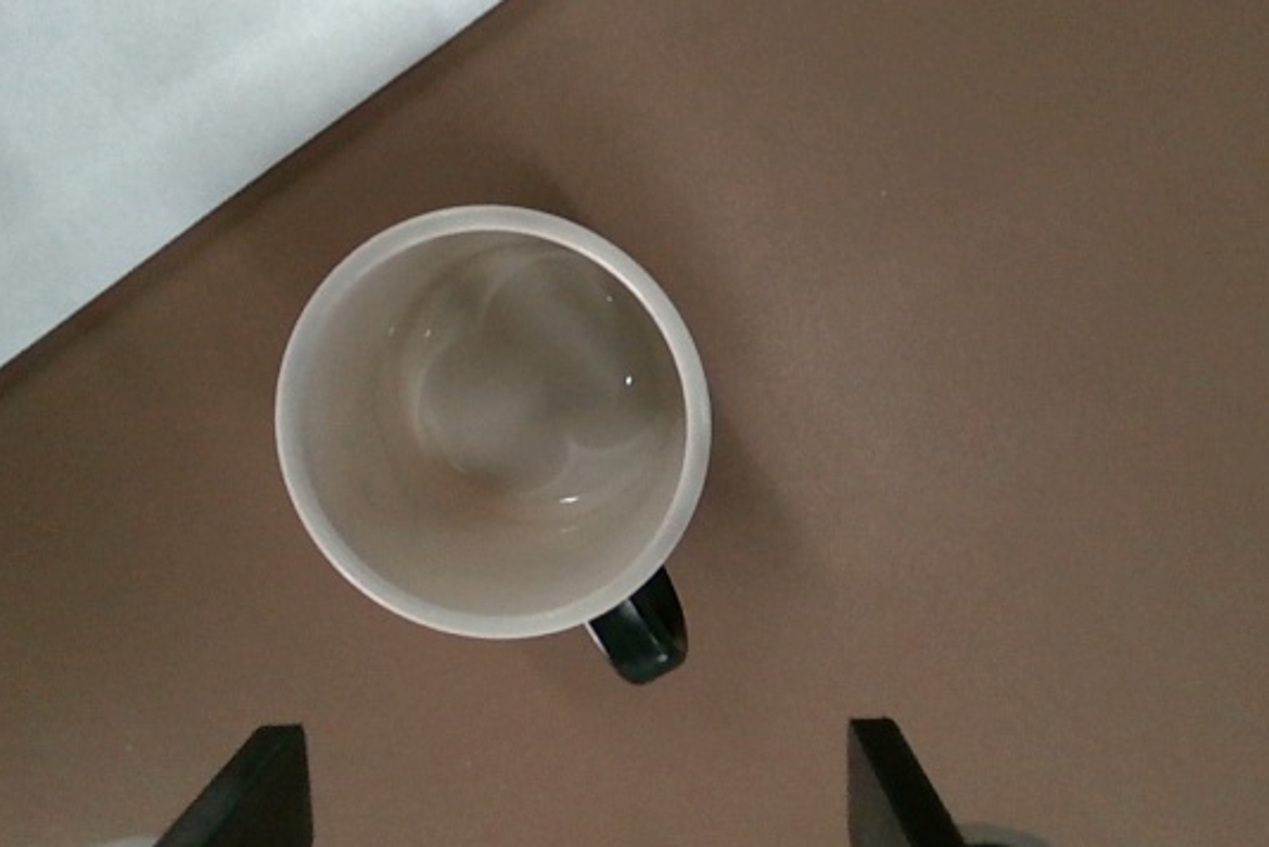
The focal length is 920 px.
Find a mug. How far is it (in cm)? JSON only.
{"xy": [496, 423], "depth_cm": 28.4}
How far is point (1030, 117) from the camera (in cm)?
26.9
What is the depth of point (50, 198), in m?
0.276
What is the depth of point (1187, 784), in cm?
29.4
